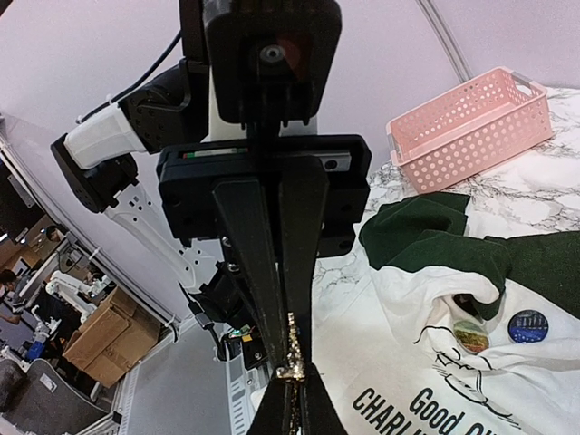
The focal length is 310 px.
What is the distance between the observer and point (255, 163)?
12.7 centimetres

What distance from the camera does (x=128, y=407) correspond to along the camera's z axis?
59.3 cm

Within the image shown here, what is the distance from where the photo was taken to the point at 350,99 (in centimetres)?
66.1

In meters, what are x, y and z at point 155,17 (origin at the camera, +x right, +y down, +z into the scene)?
(-0.287, -0.420, 0.517)

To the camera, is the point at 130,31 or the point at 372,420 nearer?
the point at 372,420

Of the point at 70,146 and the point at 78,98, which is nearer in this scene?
the point at 70,146

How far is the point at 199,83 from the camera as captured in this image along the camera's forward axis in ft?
0.65

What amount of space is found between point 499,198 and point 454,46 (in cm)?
50.3

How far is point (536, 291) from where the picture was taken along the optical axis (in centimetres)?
24.9

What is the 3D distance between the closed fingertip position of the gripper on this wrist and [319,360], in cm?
32.1

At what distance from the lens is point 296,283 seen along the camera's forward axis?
0.348ft

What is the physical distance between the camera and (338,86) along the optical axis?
25.43 inches

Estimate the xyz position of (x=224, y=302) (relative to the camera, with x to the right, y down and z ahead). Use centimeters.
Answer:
(-10.7, 13.7, 47.5)

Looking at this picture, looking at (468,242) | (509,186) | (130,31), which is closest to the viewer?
(468,242)

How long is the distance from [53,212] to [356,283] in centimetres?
67.7

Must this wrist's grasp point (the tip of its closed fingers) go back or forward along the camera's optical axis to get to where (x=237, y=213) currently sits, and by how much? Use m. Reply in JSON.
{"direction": "forward", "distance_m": 0.021}

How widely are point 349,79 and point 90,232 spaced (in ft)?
2.31

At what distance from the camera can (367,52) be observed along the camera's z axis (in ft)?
2.08

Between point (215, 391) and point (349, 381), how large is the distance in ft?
0.91

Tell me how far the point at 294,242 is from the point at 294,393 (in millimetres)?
54

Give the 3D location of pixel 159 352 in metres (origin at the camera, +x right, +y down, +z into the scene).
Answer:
(-0.351, 0.360, 0.716)

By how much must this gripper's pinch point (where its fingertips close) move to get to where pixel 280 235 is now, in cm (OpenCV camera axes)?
(-0.5, -4.6, 2.1)

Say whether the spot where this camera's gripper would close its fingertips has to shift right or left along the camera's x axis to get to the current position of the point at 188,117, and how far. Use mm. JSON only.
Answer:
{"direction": "left", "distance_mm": 74}

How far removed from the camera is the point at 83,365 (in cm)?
68.5

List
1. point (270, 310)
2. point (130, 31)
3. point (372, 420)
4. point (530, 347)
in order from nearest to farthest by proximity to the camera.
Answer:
point (270, 310) < point (530, 347) < point (372, 420) < point (130, 31)

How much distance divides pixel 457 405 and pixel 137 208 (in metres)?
0.46

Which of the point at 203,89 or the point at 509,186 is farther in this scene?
the point at 509,186
